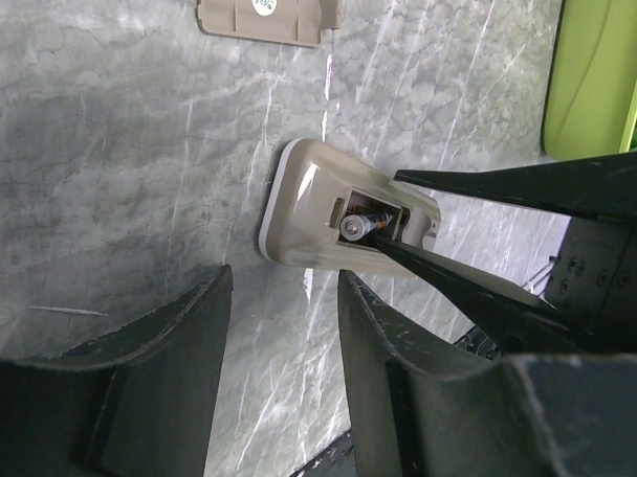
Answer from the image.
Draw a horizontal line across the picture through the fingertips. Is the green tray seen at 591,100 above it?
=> Yes.
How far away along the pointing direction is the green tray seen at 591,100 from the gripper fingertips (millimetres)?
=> Looks like 263 mm.
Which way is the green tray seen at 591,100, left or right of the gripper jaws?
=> Right, I think.
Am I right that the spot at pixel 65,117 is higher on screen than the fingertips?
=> Yes.
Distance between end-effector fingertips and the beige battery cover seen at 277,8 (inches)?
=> That's about 3.7 in.
